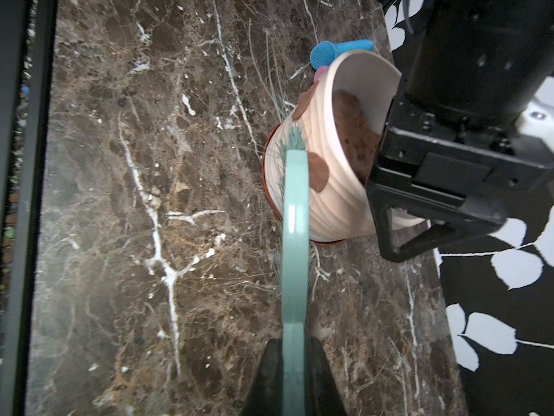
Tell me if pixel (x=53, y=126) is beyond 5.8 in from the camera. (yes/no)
Yes
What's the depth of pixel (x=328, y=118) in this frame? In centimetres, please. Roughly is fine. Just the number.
22
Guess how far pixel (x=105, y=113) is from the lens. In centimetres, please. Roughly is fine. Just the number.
29
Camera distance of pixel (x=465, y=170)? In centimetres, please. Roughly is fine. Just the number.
10
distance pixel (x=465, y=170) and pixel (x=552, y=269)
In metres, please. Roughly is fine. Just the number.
0.55
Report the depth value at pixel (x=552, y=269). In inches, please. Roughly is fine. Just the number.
16
